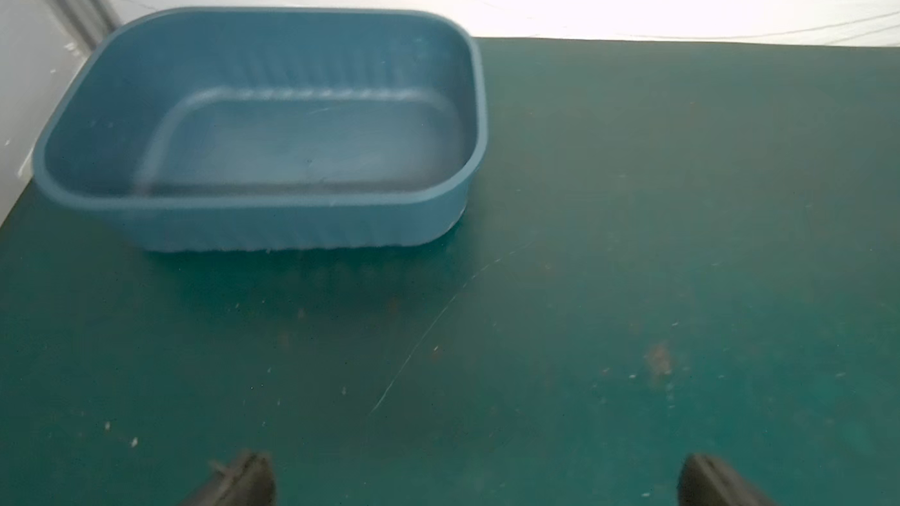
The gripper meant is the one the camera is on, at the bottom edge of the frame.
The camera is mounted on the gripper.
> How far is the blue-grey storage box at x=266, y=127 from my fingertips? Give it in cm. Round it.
About 31 centimeters.
